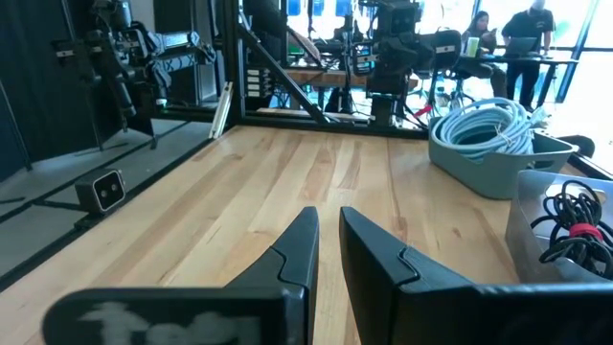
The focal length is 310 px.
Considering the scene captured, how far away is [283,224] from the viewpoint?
400 millimetres

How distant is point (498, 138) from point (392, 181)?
17.2 cm

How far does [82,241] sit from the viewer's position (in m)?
0.355

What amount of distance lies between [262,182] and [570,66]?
490.9cm

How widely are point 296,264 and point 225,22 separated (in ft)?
2.486

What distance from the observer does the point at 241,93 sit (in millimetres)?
777

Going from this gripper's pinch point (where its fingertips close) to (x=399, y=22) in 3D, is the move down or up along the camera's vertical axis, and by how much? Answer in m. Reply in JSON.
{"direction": "up", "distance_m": 0.278}

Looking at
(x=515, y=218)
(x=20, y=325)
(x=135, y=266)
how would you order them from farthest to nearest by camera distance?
1. (x=515, y=218)
2. (x=135, y=266)
3. (x=20, y=325)

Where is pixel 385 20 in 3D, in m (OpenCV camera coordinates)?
(0.140, -0.264, 0.544)

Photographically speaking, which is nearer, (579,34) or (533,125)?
(533,125)

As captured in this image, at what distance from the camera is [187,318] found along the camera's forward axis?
3.4 cm

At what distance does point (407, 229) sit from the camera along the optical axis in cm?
39.5

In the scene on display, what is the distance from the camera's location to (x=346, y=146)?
0.667 m

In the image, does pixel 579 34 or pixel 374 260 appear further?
pixel 579 34

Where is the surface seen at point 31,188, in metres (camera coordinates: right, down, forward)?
(-1.914, 0.117, 2.152)

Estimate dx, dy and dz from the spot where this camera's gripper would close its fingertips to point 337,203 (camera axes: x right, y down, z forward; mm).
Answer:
(35, 28, 342)

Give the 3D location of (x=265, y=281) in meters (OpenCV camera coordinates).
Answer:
(-0.008, 0.021, 0.060)

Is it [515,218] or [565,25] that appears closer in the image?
[515,218]

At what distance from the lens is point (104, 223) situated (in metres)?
0.389

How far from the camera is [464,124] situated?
1.879ft

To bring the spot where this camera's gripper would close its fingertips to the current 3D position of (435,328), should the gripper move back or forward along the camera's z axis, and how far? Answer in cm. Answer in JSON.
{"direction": "back", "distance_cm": 6.0}

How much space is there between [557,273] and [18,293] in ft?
1.547

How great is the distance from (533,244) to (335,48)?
1798 mm

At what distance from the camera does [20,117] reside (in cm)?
218.5

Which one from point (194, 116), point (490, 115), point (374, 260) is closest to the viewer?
point (374, 260)

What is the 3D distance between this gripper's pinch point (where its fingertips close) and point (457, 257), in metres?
0.298

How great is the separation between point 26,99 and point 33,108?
0.250ft
